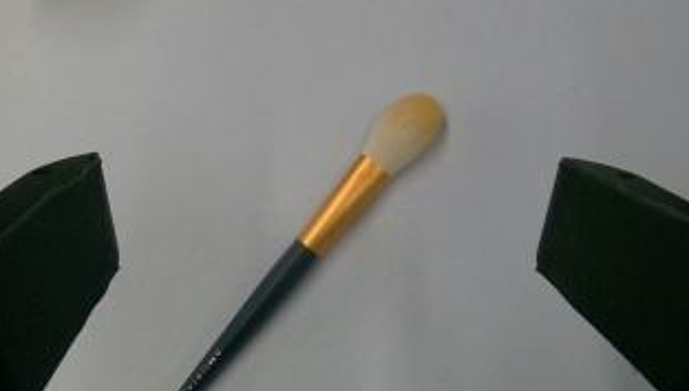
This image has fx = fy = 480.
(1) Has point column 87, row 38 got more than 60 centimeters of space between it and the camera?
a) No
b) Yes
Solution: a
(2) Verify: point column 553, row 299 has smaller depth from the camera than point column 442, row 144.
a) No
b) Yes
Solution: b
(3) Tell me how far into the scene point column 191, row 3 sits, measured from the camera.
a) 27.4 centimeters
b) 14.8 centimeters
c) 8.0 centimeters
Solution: a
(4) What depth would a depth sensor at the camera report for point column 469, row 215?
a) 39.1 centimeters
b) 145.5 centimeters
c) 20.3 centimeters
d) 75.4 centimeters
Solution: c
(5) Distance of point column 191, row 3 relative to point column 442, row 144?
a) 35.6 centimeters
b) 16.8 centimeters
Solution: b
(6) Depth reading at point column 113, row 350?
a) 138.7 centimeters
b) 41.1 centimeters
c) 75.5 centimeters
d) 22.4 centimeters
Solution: d
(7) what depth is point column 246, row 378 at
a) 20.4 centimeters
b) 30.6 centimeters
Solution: a
